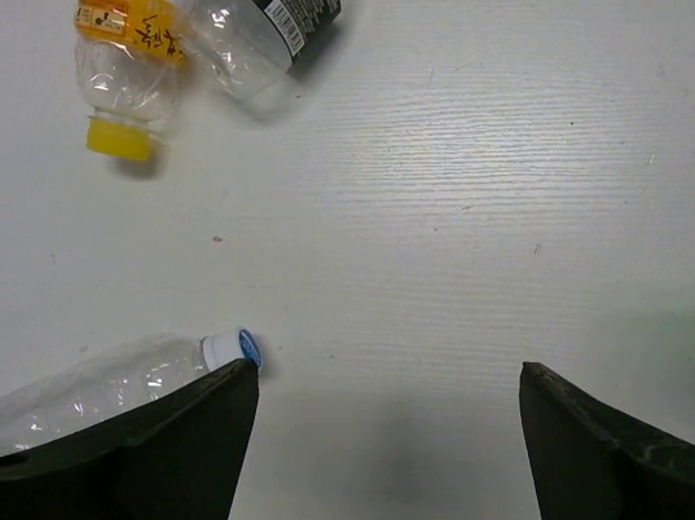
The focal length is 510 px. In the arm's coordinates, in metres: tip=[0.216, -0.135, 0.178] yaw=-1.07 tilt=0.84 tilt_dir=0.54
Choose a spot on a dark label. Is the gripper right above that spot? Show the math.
Dark label: at (300, 31)
Going straight down, the gripper lands at: (409, 330)
Error right in the image ≈ -0.056 m
Error up in the image ≈ 0.162 m
Image right, in the arm's axes = (cos(yaw), sin(yaw)) = (cos(-1.07), sin(-1.07)) = (0.480, -0.877)
Image up, in the arm's axes = (-sin(yaw), cos(yaw)) = (0.877, 0.480)
Move = error right * image right + error up * image up = -0.056 * (0.480, -0.877) + 0.162 * (0.877, 0.480) = (0.115, 0.127) m
New position = tip + move = (0.216, -0.135) + (0.115, 0.127) = (0.331, -0.008) m
Length of the move = sqrt(0.115^2 + 0.127^2) = 0.171 m
Lined up (within 0.02 m)? 0.171 >= 0.02, so no
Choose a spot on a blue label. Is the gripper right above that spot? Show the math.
Blue label: at (249, 339)
Going straight down, the gripper lands at: (409, 330)
Error right in the image ≈ -0.092 m
Error up in the image ≈ -0.004 m
Image right, in the arm's axes = (cos(yaw), sin(yaw)) = (cos(-1.07), sin(-1.07)) = (0.480, -0.877)
Image up, in the arm's axes = (-sin(yaw), cos(yaw)) = (0.877, 0.480)
Move = error right * image right + error up * image up = -0.092 * (0.480, -0.877) + (-0.004) * (0.877, 0.480) = (-0.048, 0.079) m
New position = tip + move = (0.216, -0.135) + (-0.048, 0.079) = (0.168, -0.056) m
Length of the move = sqrt((-0.048)^2 + 0.079^2) = 0.092 m
Lined up (within 0.02 m)? 0.092 >= 0.02, so no
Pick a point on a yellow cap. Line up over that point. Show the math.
Yellow cap: at (113, 139)
Going straight down, the gripper lands at: (409, 330)
Error right in the image ≈ -0.168 m
Error up in the image ≈ 0.110 m
Image right, in the arm's axes = (cos(yaw), sin(yaw)) = (cos(-1.07), sin(-1.07)) = (0.480, -0.877)
Image up, in the arm's axes = (-sin(yaw), cos(yaw)) = (0.877, 0.480)
Move = error right * image right + error up * image up = -0.168 * (0.480, -0.877) + 0.110 * (0.877, 0.480) = (0.016, 0.200) m
New position = tip + move = (0.216, -0.135) + (0.016, 0.200) = (0.232, 0.065) m
Length of the move = sqrt(0.016^2 + 0.200^2) = 0.201 m
Lined up before moving (within 0.02 m)? 0.201 >= 0.02, so no
